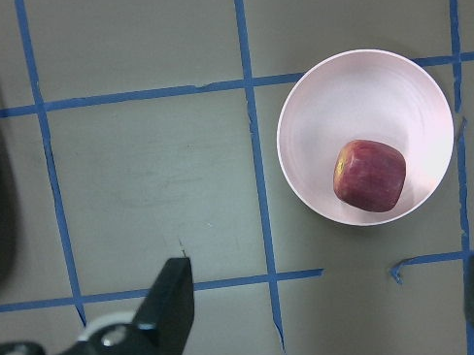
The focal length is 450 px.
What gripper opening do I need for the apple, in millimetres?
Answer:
72 mm
